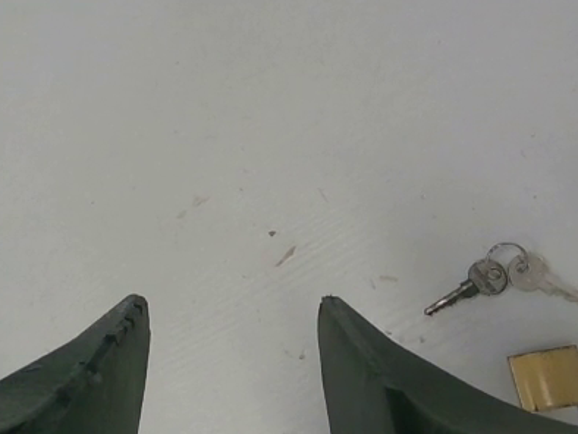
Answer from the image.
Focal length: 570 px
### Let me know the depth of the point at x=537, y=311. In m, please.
I'd say 0.284 m.

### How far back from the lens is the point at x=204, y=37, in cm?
Looks like 38.6 cm.

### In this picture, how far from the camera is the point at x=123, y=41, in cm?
About 40.5 cm.

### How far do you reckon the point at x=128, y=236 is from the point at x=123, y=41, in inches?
I'd say 5.8 in.

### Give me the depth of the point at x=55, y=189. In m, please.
That's 0.383 m.

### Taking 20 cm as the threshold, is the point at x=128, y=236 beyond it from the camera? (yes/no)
Yes

